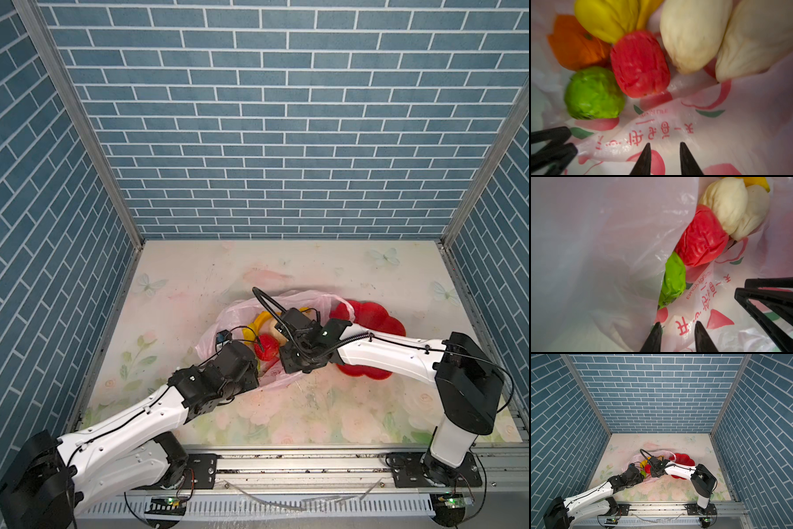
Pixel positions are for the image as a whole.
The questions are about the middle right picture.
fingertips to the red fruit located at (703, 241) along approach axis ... 53 mm
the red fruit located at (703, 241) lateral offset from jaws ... 29 mm to the right
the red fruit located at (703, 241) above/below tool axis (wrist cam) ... 54 mm up
